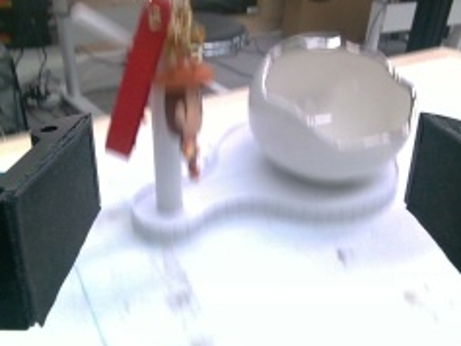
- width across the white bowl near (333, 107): 125 millimetres
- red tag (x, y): (137, 76)
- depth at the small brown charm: 245 millimetres
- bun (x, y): no bun in view
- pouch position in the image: not in frame
